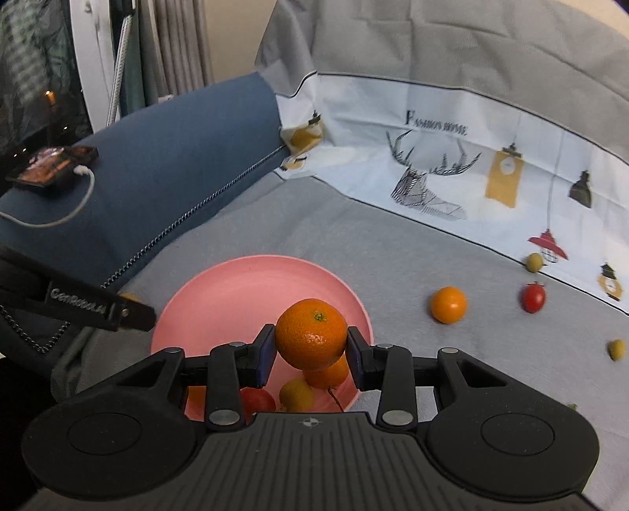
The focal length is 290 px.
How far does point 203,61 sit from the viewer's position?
2.550ft

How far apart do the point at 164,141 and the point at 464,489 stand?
40.3 centimetres

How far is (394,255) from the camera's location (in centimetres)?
35.7

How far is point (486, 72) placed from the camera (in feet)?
1.18

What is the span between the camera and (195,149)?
1.156ft

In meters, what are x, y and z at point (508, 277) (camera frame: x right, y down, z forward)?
(0.255, 0.019, 0.321)

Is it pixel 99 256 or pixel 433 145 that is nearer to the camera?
pixel 99 256

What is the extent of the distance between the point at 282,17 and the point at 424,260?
549 mm

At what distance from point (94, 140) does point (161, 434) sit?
1.340 feet

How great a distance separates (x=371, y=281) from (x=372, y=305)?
0.109 ft

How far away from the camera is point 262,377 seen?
95 mm

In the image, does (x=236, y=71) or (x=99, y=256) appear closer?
(x=99, y=256)

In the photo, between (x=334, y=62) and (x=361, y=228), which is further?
(x=334, y=62)

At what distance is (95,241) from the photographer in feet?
0.82

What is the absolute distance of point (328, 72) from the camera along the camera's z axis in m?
0.48

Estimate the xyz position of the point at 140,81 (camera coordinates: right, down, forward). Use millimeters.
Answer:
(-479, -509, 604)

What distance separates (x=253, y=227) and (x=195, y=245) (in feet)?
0.26

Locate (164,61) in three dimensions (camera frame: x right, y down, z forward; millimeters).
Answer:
(-443, -609, 648)

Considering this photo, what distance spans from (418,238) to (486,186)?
206 millimetres

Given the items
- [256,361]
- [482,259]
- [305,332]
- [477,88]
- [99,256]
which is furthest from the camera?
[477,88]

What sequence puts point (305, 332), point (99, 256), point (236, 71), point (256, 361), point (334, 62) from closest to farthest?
1. point (256, 361)
2. point (305, 332)
3. point (99, 256)
4. point (334, 62)
5. point (236, 71)

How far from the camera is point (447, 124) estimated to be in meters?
0.44

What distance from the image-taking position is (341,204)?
428 millimetres
